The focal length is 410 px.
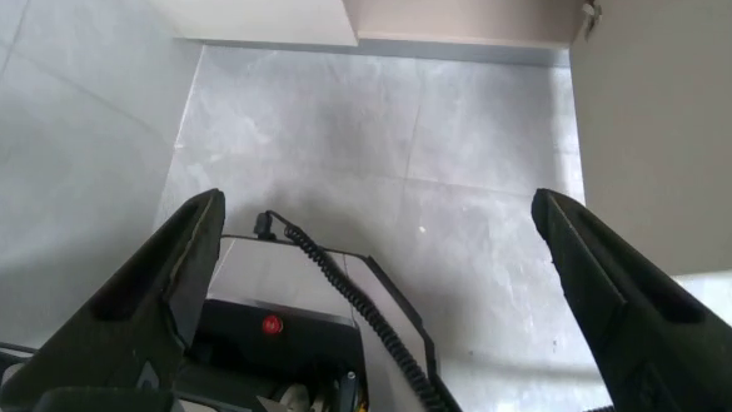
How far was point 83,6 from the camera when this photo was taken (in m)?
0.693

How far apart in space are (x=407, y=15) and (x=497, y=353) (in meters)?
0.629

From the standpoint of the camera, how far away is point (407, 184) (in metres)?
0.849

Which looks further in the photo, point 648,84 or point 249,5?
point 249,5

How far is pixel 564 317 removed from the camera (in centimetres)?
73.6

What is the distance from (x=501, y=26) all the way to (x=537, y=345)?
1.825 feet

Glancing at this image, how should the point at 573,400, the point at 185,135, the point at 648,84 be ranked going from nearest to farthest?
the point at 648,84 < the point at 573,400 < the point at 185,135

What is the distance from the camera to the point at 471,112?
2.799 ft

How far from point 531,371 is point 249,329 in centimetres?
49.3

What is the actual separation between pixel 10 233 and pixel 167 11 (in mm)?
481

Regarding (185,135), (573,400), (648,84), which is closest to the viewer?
(648,84)

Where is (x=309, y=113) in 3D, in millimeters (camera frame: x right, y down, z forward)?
(-128, -209, 923)

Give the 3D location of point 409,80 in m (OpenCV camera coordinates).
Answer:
(0.093, -0.270, 0.891)

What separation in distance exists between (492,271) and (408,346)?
296mm

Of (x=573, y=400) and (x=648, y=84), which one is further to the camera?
(x=573, y=400)

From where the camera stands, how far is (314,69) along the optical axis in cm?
94.0

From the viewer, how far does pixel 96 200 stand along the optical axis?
0.789m

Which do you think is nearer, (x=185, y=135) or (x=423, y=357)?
(x=423, y=357)

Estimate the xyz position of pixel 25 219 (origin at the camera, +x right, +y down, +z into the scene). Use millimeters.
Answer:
(-573, 23, 666)

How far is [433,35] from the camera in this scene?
2.374ft

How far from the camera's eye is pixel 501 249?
2.576 ft

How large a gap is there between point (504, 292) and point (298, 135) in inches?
21.23

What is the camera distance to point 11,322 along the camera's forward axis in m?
0.676
